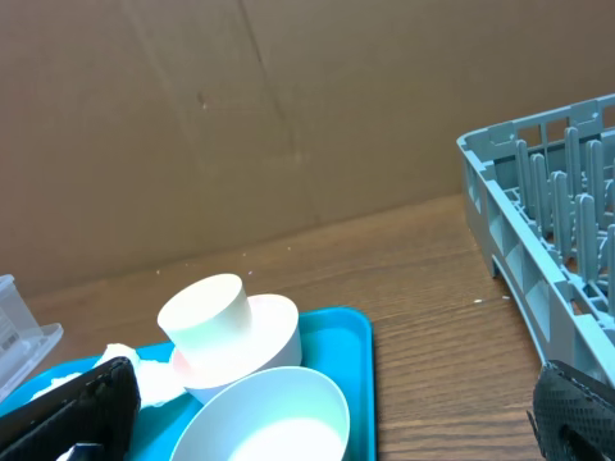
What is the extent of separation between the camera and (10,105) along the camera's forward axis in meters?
0.63

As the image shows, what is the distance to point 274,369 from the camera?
0.31 meters

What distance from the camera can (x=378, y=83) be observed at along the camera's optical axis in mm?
545

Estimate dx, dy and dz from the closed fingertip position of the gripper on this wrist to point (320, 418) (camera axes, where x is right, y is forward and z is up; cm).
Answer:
(0.4, 20.9, -10.3)

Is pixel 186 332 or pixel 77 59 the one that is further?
pixel 77 59

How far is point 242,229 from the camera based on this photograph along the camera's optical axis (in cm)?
67.6

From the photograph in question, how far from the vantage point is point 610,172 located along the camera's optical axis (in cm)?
43.1

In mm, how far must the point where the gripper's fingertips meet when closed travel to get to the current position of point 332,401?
213

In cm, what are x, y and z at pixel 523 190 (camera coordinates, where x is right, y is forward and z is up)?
(24.3, 45.0, 4.5)

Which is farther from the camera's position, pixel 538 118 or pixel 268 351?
pixel 538 118

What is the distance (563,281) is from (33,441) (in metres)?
0.23

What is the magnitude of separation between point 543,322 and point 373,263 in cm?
26.3

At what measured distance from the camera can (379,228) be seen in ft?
1.91

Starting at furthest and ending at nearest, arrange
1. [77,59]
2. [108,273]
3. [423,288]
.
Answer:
[108,273], [77,59], [423,288]

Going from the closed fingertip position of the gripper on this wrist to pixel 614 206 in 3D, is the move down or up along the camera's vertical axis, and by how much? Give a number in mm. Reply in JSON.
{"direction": "up", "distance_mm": 57}

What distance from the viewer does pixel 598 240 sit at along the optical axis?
0.35 m

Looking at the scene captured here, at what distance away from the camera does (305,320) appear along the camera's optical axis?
0.42 m

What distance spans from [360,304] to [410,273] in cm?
6.9

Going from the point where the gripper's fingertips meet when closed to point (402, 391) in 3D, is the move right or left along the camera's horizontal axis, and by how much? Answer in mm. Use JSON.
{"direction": "right", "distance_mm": 69}

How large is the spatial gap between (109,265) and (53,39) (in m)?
0.36

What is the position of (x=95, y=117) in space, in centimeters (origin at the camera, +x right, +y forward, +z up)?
(-30.8, 62.3, 16.5)

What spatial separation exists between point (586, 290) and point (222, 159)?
48.9cm

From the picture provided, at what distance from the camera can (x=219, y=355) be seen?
341mm

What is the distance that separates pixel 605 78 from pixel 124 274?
793mm

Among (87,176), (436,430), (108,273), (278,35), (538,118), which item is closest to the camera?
(436,430)

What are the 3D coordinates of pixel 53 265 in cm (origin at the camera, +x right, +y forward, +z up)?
(-45.1, 76.6, -6.3)

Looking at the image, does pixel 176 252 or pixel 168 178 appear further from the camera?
pixel 176 252
